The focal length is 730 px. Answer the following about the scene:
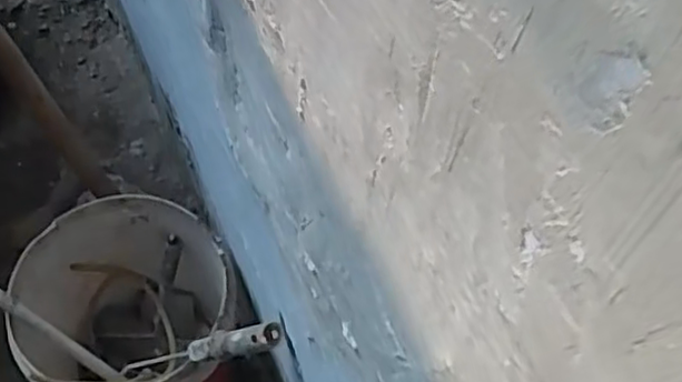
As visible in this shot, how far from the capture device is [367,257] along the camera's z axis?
0.387 meters

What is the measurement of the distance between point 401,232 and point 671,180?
0.596 ft

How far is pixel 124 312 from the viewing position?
4.447 ft

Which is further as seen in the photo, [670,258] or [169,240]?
[169,240]

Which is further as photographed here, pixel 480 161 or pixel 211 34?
pixel 211 34

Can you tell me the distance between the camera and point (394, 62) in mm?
255

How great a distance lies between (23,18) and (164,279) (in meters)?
0.956

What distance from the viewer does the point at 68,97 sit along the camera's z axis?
5.301 feet

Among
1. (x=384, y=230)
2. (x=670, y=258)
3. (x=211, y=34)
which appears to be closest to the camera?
(x=670, y=258)

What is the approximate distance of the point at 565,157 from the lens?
7.18 inches

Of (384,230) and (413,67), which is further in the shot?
(384,230)

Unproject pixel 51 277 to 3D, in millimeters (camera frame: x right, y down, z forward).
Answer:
(-477, 143, 1170)

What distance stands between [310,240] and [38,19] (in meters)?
1.564

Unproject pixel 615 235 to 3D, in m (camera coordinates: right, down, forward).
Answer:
(0.062, 0.010, 0.175)

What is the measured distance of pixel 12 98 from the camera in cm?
140.4

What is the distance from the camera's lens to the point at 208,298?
1.328 m

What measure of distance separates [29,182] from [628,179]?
1.569 meters

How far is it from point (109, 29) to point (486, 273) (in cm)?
166.7

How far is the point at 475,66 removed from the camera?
8.02 inches

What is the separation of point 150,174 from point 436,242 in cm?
133.0

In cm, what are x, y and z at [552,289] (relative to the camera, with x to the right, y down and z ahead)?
(5.8, 2.7, 21.2)

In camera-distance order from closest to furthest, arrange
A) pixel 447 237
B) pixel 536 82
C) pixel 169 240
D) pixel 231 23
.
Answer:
pixel 536 82, pixel 447 237, pixel 231 23, pixel 169 240

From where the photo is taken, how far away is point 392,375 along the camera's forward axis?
0.439 m
